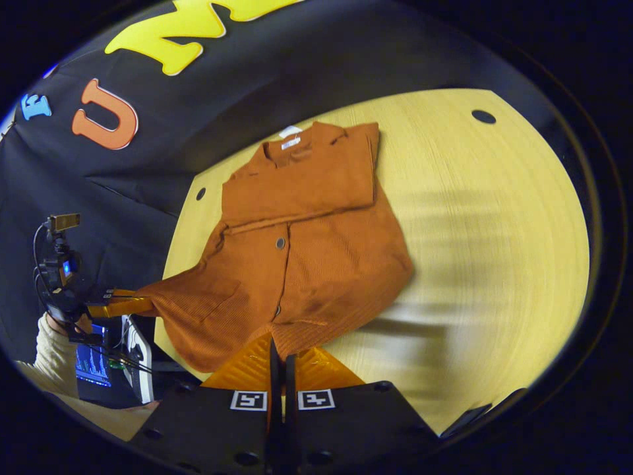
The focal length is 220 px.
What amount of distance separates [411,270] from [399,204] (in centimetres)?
11.5

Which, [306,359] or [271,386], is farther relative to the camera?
[306,359]

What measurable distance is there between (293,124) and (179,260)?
1.903 ft

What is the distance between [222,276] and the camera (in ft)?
1.338

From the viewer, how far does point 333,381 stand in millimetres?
78

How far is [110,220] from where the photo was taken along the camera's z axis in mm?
603

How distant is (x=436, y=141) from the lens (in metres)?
0.303

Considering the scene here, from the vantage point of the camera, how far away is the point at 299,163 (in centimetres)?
41.8

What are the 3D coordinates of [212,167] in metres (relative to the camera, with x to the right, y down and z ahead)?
(-0.378, -0.305, 0.685)

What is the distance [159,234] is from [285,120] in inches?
32.77

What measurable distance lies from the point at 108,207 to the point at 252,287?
2.792 feet

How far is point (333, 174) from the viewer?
1.108ft

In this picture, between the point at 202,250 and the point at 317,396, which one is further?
the point at 202,250

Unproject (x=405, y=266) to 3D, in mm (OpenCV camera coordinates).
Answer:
(117, 40, 255)

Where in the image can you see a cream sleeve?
(53,343)

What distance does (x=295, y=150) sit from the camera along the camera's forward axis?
18.21 inches

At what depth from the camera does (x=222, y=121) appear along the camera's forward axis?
0.434m

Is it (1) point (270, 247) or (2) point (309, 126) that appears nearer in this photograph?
(1) point (270, 247)
